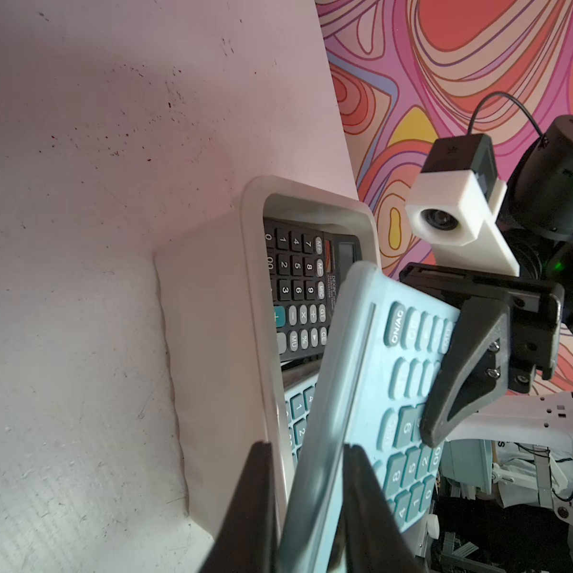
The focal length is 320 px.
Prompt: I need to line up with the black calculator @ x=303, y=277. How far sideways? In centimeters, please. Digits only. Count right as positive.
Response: -2.3

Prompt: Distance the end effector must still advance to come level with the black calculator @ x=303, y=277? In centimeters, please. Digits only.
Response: 21.3

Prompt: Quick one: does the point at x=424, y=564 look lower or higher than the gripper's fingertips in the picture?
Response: lower

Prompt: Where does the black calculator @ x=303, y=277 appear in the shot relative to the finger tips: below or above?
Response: above

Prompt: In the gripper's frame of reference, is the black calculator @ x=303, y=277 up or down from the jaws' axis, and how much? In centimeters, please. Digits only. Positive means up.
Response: -4.7

